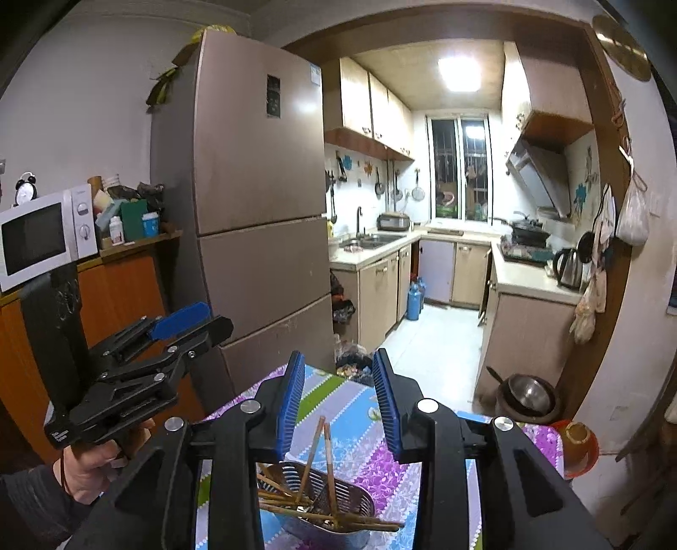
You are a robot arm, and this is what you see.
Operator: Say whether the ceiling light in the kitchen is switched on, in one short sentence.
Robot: Yes, the kitchen ceiling light is on.
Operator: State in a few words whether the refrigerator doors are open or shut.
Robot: All shut
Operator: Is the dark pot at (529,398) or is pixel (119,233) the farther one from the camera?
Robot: The dark pot at (529,398)
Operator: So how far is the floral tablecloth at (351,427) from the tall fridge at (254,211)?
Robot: 66.6 cm
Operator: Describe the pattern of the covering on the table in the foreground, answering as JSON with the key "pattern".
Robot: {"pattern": "colourful stripes with floral motifs"}
